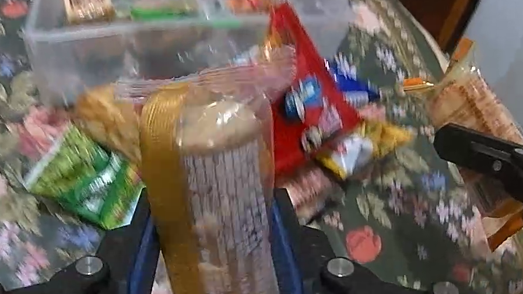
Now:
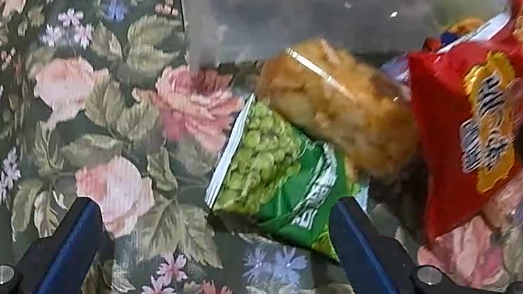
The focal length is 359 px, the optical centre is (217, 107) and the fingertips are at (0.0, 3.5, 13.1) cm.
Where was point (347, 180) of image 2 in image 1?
[127, 179]
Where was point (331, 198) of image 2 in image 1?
[113, 191]
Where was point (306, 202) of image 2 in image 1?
[92, 192]
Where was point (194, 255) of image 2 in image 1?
[24, 225]
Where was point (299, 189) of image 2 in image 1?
[87, 183]
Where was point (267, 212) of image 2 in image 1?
[67, 197]
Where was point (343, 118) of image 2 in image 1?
[125, 136]
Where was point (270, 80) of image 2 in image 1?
[79, 112]
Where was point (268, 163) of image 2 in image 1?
[67, 165]
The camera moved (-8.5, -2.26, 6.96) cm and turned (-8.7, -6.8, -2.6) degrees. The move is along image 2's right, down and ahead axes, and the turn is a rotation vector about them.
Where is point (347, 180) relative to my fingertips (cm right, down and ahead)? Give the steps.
Match in image 1: (127, 179)
Lens distortion: too large to triangulate
Depth by eye ≈ 14.5 cm
Right of the camera ≈ 5.6 cm
Down from the camera ≈ 3.1 cm
Offset = (right, down, depth) - fingertips = (5.6, 3.1, 14.5) - (0.0, 3.5, 13.1) = (5.6, -0.4, 1.4) cm
Between the fingers? no
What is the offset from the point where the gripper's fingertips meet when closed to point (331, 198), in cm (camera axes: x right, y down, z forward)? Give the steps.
Match in image 1: (113, 191)
Lens distortion: too large to triangulate
Depth by eye ≈ 13.9 cm
Right of the camera ≈ 4.7 cm
Down from the camera ≈ 3.8 cm
Offset = (right, down, depth) - fingertips = (4.7, 3.8, 13.9) - (0.0, 3.5, 13.1) = (4.7, 0.3, 0.8) cm
Between the fingers? maybe
